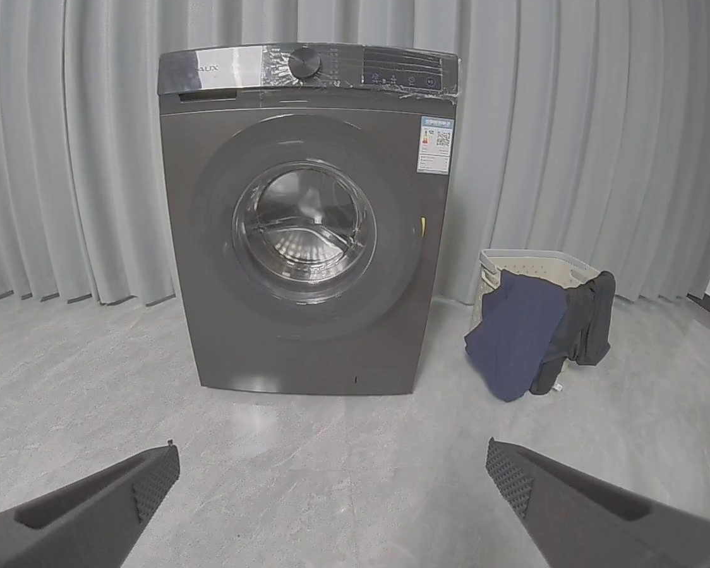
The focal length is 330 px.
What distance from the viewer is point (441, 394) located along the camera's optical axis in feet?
3.005

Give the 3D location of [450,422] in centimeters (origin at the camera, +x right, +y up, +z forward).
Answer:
(25.6, -36.5, 82.1)

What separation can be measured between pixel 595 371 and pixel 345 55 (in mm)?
1249

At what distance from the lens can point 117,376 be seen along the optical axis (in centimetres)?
84.2

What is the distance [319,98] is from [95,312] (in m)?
1.282

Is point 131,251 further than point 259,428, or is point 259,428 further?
point 131,251

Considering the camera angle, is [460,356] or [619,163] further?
[619,163]

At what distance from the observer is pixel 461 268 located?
136.1 cm

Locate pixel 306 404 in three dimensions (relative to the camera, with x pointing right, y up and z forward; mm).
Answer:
(-127, -325, 848)

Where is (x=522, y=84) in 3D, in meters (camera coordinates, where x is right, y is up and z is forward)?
(0.655, 0.762, 1.079)

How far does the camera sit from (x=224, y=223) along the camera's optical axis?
0.638 meters

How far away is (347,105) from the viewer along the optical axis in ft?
1.853

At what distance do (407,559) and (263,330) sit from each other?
22.42 inches

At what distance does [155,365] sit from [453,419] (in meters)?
0.909

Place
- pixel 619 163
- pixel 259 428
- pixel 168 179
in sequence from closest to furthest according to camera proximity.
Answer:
pixel 168 179, pixel 259 428, pixel 619 163

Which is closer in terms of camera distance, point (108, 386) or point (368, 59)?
point (368, 59)

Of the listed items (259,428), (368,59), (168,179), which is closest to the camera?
(368,59)

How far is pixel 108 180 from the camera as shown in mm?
1045

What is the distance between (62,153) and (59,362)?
0.806 metres

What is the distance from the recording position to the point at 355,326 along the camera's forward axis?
723 mm

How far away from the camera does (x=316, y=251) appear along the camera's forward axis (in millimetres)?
751

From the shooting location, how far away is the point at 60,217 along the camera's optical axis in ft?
3.393

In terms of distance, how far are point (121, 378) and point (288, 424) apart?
55.0cm
